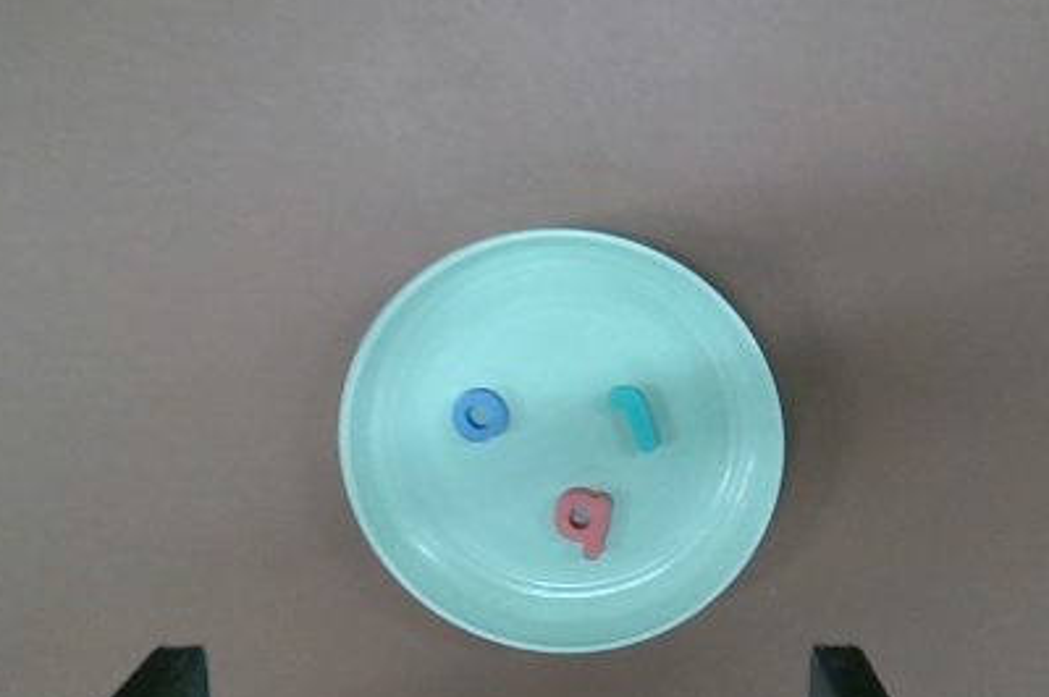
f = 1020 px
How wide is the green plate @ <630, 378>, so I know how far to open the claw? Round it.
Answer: around 8 inches
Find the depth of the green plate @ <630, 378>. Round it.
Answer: around 18 inches
